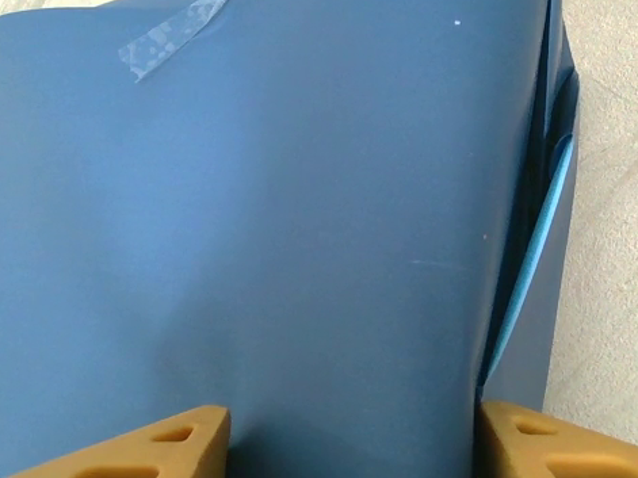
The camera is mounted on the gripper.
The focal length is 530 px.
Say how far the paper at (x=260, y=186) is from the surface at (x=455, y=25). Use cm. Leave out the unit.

4.6

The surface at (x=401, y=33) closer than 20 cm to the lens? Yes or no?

yes

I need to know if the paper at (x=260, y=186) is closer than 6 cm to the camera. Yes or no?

no

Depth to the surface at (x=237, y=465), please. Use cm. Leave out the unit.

8.5

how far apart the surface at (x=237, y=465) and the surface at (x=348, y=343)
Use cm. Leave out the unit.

2.7

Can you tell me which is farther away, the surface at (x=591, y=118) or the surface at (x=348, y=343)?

surface at (x=591, y=118)

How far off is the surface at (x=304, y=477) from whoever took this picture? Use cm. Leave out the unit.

7.9

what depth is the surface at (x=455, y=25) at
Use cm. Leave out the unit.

9.1

